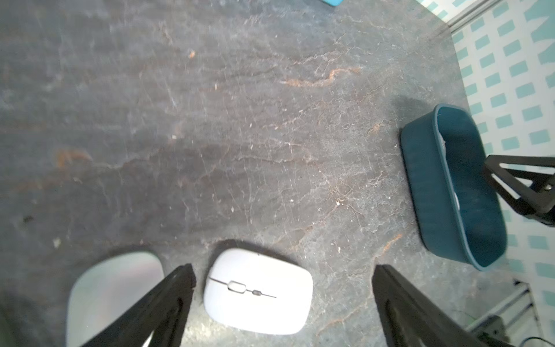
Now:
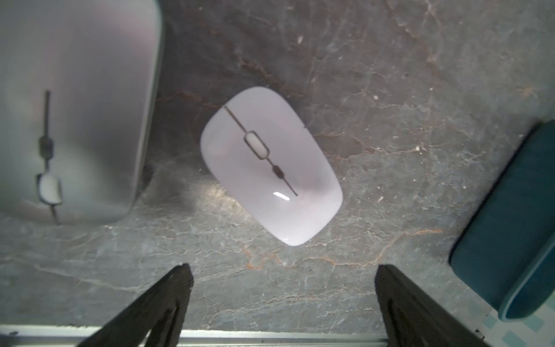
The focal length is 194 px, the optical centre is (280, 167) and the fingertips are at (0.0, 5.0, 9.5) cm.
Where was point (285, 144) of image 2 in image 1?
[252, 273]
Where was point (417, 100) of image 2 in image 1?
[316, 182]
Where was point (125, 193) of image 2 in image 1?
out of view
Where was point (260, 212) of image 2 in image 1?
[261, 325]
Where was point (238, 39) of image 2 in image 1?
[201, 235]
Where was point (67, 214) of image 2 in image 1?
out of view
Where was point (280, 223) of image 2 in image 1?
[277, 321]
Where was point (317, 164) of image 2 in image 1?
[278, 268]
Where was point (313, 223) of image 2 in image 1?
[298, 303]
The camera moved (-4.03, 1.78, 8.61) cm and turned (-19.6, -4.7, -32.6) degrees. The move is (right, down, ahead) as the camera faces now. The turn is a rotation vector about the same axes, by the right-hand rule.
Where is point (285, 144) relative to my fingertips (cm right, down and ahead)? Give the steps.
Same point in image 1: (252, 273)
Lens distortion: small, but non-square pixels can throw off triangulation
Depth by eye ≈ 10.9 cm
Right of the camera = (x − centre x) × depth / focal length = (285 − 280) × 10.9 / 194 = 0.3 cm
Down from the camera = (y − centre y) × depth / focal length = (144 − 167) × 10.9 / 194 = -1.3 cm
From the fingertips = (right, down, depth) − fingertips = (0.3, -1.3, 10.9) − (0.0, 5.0, 9.5) = (0.3, -6.3, 1.4) cm
Would the fingertips close on that exact spot? no
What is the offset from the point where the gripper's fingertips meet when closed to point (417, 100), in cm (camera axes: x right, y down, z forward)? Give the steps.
Same point in image 1: (316, 182)
Lens distortion: small
With the camera's turn undone = (316, 182) rotated by (19.6, 4.7, 32.6) degrees = (337, 140)
Parallax in x = 337 − 417 = -80 px
Pixels from centre = 337 − 280 = 57 px
Depth = (focal length × move right − pixels from centre × move ahead) / parallax = (194 × (-4.03) − 57 × 8.61) / (-80) = (-781.82 − 490.77) / (-80) = -1272.59 / (-80) = 15.9 cm
Right of the camera ≈ 11.2 cm
Down from the camera ≈ -5.2 cm
From the fingertips = (right, down, depth) − fingertips = (11.2, -5.2, 15.9) − (0.0, 5.0, 9.5) = (11.2, -10.2, 6.4) cm
Would the fingertips close on that exact spot? no
